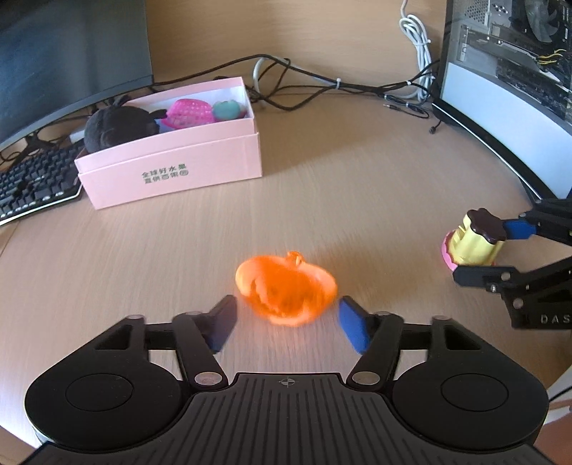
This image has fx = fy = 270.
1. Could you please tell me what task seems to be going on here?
Putting toys into a box
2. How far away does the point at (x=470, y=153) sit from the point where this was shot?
336mm
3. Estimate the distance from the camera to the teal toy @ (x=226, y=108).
321mm
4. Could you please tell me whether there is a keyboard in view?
Yes, there is a black keyboard at the left.
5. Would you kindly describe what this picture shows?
A robot's wrist camera looks over a wooden desk with an orange object near its black gripper, a pink box of soft-looking items, computer equipment, and another gripper at the right holding a small yellow and brown item.
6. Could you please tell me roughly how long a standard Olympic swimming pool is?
A standard Olympic swimming pool is 50 metres long.
